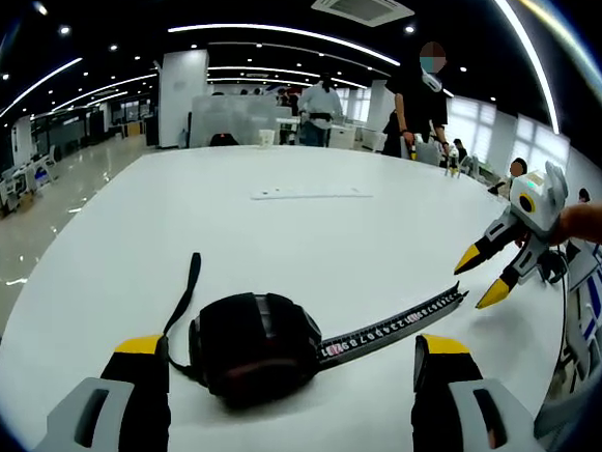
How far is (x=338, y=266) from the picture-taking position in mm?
292

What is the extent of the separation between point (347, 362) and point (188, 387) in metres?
0.146

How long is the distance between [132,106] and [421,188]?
6.216 metres

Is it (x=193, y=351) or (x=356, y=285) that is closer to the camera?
(x=193, y=351)

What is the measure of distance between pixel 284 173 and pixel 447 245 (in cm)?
47.3

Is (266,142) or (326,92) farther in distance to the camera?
(326,92)

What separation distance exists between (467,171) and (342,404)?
4900 mm

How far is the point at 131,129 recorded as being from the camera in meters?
3.773

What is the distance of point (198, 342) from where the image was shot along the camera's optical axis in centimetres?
10.4

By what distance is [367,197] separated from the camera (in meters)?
0.543

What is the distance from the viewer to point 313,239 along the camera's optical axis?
13.54 inches

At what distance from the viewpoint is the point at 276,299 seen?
0.126 m

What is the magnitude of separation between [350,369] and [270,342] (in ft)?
0.374

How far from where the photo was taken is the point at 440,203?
61.6cm

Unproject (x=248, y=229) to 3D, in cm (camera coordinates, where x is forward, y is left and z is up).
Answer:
(34.9, 8.6, -0.5)

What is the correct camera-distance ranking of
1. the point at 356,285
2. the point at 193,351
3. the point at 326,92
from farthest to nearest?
1. the point at 326,92
2. the point at 356,285
3. the point at 193,351

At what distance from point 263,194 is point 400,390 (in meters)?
0.440

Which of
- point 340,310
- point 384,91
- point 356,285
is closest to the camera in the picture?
point 340,310

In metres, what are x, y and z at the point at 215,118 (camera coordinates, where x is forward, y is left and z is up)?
(0.955, 0.431, 0.548)

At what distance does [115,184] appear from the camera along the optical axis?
0.498m

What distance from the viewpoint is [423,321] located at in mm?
202

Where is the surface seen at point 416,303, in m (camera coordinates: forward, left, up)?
(0.242, -0.149, -0.097)

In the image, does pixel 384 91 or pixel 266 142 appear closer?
pixel 266 142
